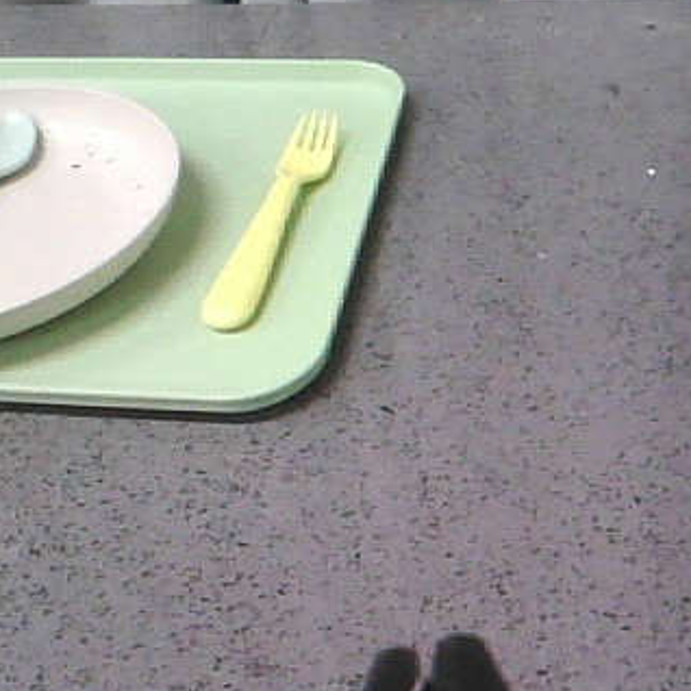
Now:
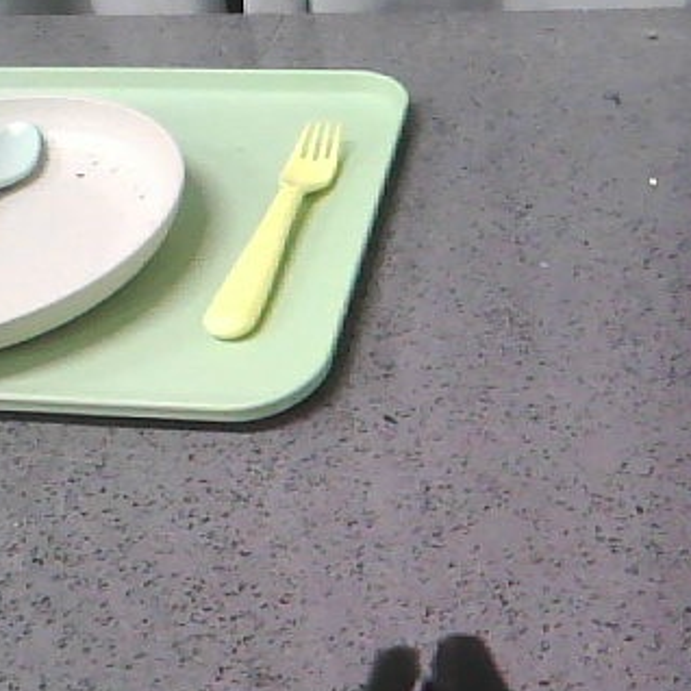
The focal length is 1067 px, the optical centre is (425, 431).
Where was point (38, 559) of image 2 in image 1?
[35, 550]
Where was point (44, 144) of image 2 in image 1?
[40, 135]
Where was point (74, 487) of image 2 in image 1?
[72, 478]
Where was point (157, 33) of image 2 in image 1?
[153, 23]
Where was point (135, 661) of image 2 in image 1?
[133, 651]
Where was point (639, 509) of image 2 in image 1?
[637, 499]
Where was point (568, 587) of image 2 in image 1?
[565, 577]
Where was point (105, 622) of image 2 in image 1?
[102, 613]
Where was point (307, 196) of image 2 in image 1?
[304, 186]
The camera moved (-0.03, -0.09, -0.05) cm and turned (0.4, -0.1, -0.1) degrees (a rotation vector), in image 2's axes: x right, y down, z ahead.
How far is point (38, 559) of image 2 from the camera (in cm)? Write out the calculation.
Same point in image 1: (35, 550)
Lens distortion: small
Without the rotation = (35, 550) rotated by (-0.4, 0.1, 0.1) degrees = (37, 557)
Shift in y = 557 - 559 = -2 px, too small to triangulate
Depth ~ 36.1 cm
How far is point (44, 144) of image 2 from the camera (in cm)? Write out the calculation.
Same point in image 1: (40, 135)
Lens distortion: small
Without the rotation = (40, 135) rotated by (-0.4, 0.1, 0.1) degrees = (43, 143)
Shift in x = 43 - 44 = -1 px, too small to triangulate
Depth ~ 53.8 cm
